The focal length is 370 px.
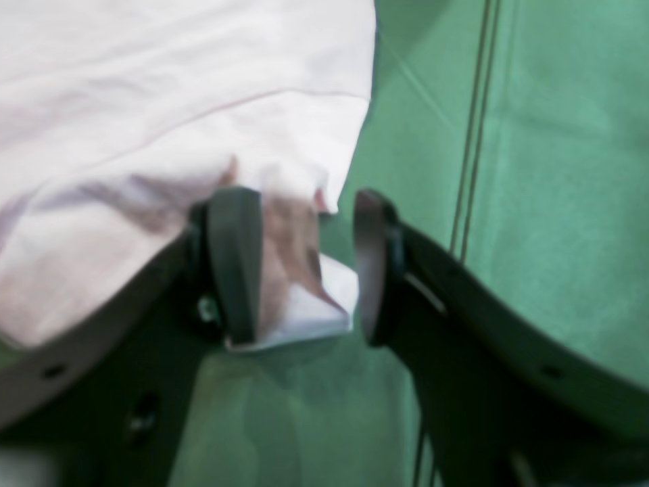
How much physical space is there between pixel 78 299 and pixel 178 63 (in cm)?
13.7

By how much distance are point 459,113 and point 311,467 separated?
197 mm

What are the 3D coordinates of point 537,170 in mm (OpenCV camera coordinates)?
(113, -39, 203)

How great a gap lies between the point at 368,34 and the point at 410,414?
0.20 metres

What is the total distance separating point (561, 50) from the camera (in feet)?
0.71

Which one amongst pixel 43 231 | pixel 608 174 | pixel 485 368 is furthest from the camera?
pixel 608 174

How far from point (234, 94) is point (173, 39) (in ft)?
0.18

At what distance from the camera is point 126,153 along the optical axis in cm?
19.4

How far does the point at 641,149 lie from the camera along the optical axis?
0.679ft

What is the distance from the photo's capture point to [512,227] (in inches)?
7.77

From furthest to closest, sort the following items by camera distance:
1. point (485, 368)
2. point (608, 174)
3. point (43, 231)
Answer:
point (608, 174), point (43, 231), point (485, 368)

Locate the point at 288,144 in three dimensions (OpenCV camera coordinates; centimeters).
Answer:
(-2.0, -5.3, 19.6)

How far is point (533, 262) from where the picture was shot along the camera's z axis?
19.5 centimetres

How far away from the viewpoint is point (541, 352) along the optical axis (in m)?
0.06

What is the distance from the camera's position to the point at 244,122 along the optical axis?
7.72 inches

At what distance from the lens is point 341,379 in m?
0.18

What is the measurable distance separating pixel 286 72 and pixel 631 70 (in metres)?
0.19

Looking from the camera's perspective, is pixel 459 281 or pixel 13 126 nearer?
pixel 459 281

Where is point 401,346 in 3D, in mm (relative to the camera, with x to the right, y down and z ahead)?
(19, 26, 95)

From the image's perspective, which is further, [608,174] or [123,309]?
[608,174]

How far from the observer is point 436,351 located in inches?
3.10

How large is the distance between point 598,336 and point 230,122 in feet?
0.71

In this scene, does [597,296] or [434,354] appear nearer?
[434,354]
